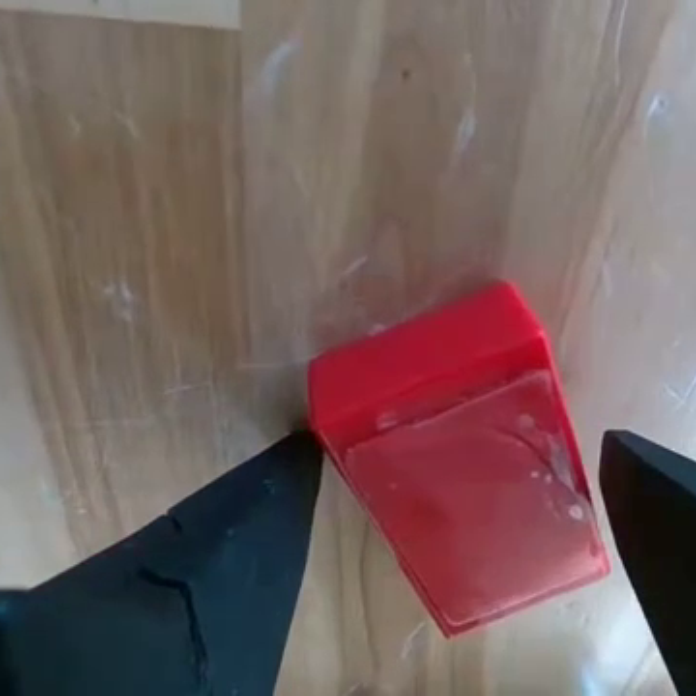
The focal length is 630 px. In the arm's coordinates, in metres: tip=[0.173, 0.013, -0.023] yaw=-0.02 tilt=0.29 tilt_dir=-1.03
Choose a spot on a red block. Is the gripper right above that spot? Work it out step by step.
Red block: at (441, 424)
Going straight down, the gripper lands at: (469, 455)
Gap right in the image ≈ -0.008 m
Gap up in the image ≈ 0.020 m
Image right, in the arm's axes = (cos(yaw), sin(yaw)) = (cos(-0.02), sin(-0.02)) = (1.000, -0.020)
Image up, in the arm's axes = (-sin(yaw), cos(yaw)) = (0.020, 1.000)
Move = gap right × image right + gap up × image up = -0.008 × (1.000, -0.020) + 0.020 × (0.020, 1.000) = (-0.008, 0.020) m
Target = tip + move = (0.173, 0.013) + (-0.008, 0.020) = (0.165, 0.033) m
Length of the move = √((-0.008)² + 0.020²) = 0.022 m
Lined up (within 0.02 m)? 0.022 ≥ 0.02, so no
